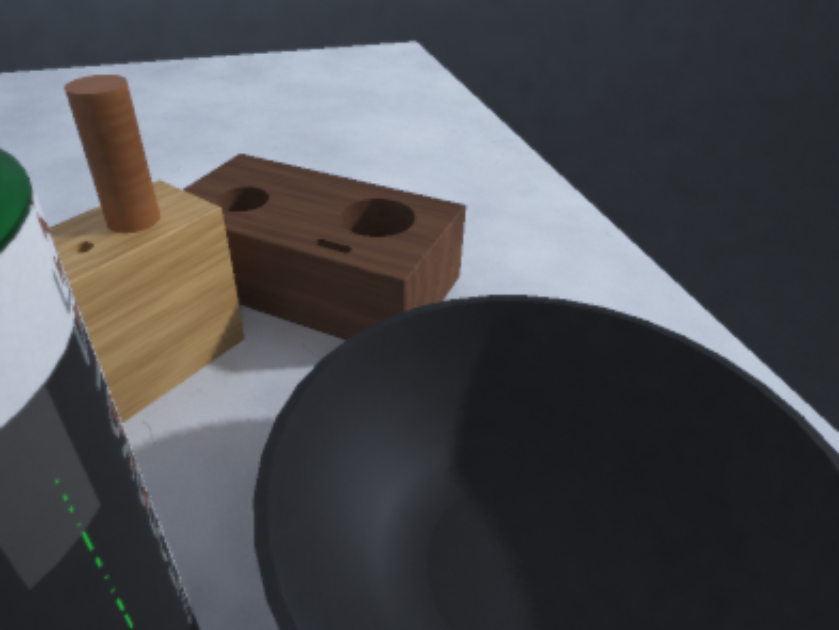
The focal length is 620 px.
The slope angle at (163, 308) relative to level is 90 deg.
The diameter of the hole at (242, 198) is 2.2 cm.
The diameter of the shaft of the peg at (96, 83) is 1.7 cm.
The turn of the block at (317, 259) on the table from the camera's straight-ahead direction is 68 deg.
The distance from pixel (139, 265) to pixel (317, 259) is 6.2 cm.
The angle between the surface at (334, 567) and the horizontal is 51 deg.
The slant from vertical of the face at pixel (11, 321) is 0 deg.
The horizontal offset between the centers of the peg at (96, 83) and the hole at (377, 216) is 8.9 cm.
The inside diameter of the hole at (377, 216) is 3.0 cm.
